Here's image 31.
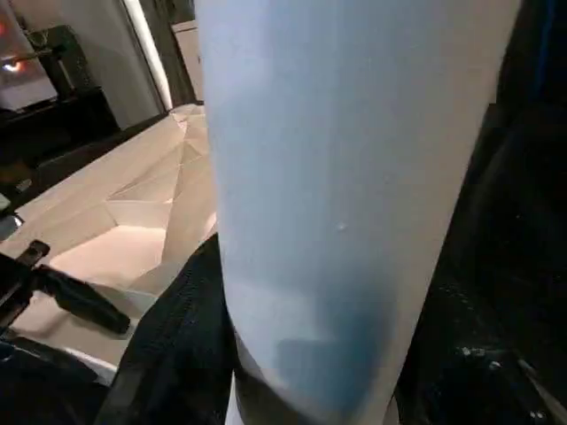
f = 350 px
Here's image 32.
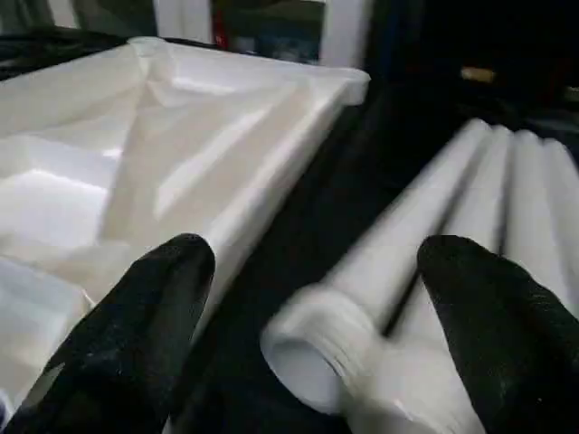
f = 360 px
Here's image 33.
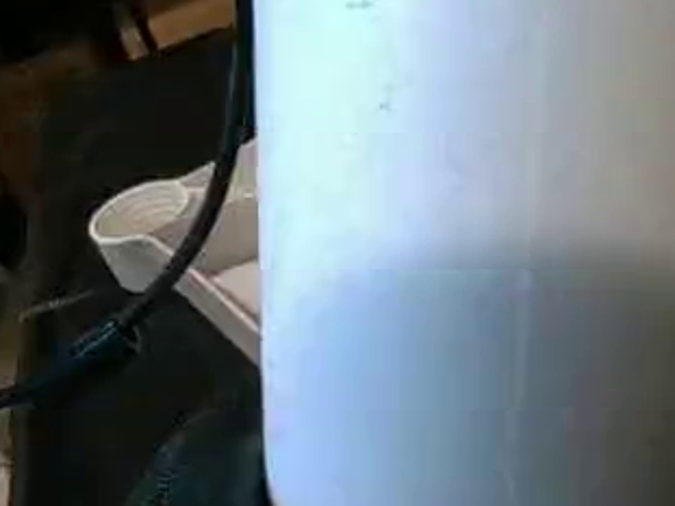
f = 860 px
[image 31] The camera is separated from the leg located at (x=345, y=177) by 4.9 cm.
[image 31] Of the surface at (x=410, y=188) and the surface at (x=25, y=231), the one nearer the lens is the surface at (x=410, y=188).
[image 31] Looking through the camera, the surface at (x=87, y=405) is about 21.7 cm away.
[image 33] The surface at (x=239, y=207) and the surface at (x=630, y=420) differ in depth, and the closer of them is the surface at (x=630, y=420).
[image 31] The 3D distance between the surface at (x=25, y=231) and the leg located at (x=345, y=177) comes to 42.2 cm.
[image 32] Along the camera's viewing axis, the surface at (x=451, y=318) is 8.2 cm out.
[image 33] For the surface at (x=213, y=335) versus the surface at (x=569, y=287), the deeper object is the surface at (x=213, y=335).
